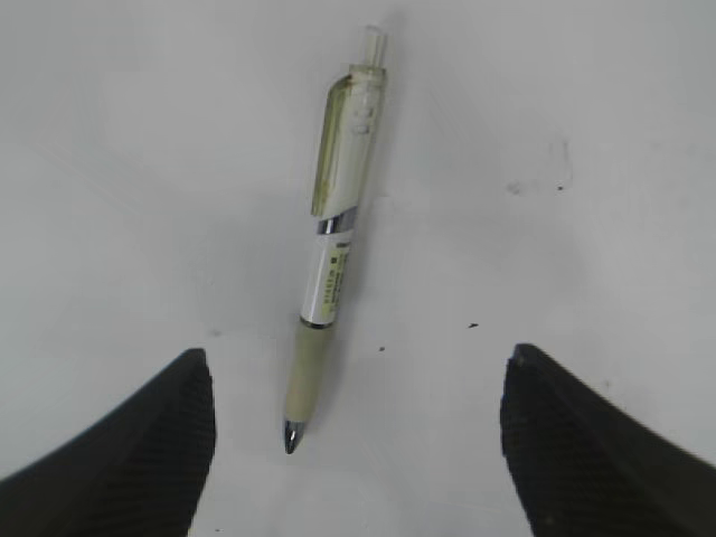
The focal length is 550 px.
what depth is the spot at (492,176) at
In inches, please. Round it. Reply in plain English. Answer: The camera is separated from the spot at (492,176) by 7 inches.
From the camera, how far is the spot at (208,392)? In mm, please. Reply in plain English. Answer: The spot at (208,392) appears at a camera distance of 114 millimetres.
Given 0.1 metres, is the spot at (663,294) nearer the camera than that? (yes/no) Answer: No
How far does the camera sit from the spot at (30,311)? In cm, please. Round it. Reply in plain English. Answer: The spot at (30,311) lies at roughly 20 centimetres from the camera.
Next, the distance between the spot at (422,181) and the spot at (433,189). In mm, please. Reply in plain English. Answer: Straight-line distance, the spot at (422,181) to the spot at (433,189): 5 millimetres.
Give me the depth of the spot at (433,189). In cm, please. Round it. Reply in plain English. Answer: The distance between the lens and the spot at (433,189) is 18 centimetres.
